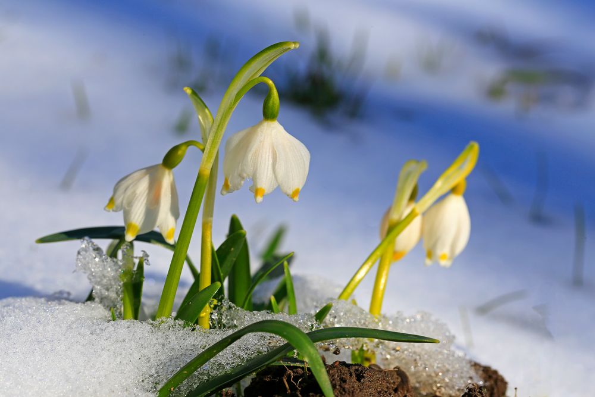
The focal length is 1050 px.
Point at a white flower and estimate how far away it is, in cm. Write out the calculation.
Location: (265, 161)
Edge pixels: (224, 157), (309, 164)
Span in the image = √((309 − 224)² + (164 − 157)²) = 85 px
True span ≈ 2.2 cm
Depth = focal length × true span ÷ span in the image = 1050 × 2.2 ÷ 85 = 27.2 cm
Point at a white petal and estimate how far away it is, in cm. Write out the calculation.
Location: (290, 162)
Edge pixels: (278, 122), (297, 200)
Span in the image = √((297 − 278)² + (200 − 122)²) = 80 px
True span ≈ 2.1 cm
Depth = focal length × true span ÷ span in the image = 1050 × 2.1 ÷ 80 = 27.6 cm
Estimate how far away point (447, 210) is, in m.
0.330
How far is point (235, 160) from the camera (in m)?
0.276
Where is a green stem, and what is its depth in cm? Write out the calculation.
Location: (206, 165)
Edge pixels: (156, 315), (275, 44)
Span in the image = √((275 − 156)² + (315 − 44)²) = 296 px
True span ≈ 7.8 cm
Depth = focal length × true span ÷ span in the image = 1050 × 7.8 ÷ 296 = 27.7 cm
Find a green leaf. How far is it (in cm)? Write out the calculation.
Location: (113, 235)
Edge pixels: (35, 240), (188, 256)
Span in the image = √((188 − 35)² + (256 − 240)²) = 154 px
True span ≈ 4.8 cm
Depth = focal length × true span ÷ span in the image = 1050 × 4.8 ÷ 154 = 32.7 cm
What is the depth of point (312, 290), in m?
0.388
